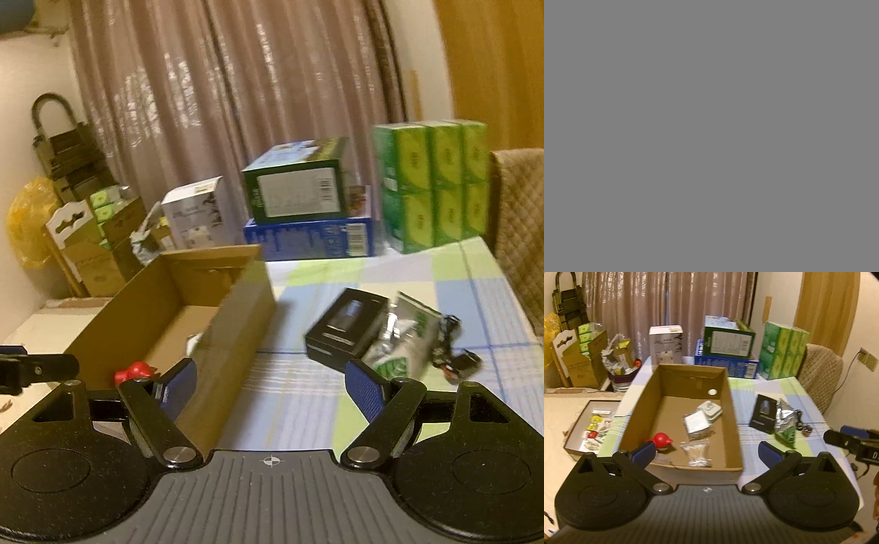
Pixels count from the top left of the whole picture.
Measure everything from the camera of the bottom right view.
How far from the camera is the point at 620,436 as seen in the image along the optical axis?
0.390m

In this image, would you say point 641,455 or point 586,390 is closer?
point 641,455

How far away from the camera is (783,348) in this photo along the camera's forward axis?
1.989 ft

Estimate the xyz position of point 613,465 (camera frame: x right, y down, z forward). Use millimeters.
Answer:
(-56, 37, 77)

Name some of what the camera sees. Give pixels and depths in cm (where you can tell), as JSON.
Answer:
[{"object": "red toy", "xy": [661, 440], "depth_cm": 35.2}, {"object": "open cardboard box", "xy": [732, 422]}, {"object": "black box", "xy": [764, 414], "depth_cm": 45.3}, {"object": "silver-green pouch", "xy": [784, 427], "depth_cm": 42.8}, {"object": "silver packet", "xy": [785, 417], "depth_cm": 46.5}, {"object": "white charger", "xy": [710, 409], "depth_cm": 45.8}]

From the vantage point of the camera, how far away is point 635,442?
302 millimetres

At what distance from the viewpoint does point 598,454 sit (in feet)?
1.085

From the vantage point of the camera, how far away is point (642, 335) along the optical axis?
145.4cm

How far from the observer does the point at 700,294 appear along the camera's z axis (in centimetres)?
125.1

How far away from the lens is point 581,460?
6.6cm

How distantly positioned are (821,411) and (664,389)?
1.118 metres

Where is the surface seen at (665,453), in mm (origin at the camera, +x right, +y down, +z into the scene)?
(-107, 123, 370)

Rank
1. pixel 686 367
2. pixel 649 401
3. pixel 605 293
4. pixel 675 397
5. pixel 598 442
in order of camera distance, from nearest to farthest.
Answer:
pixel 649 401
pixel 686 367
pixel 675 397
pixel 598 442
pixel 605 293

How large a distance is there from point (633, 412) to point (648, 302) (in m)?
1.486

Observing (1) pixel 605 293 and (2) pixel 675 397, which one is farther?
(1) pixel 605 293

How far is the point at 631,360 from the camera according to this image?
1060 mm

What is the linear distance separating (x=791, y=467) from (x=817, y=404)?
1.149 meters

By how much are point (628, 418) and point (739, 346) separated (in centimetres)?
48.5
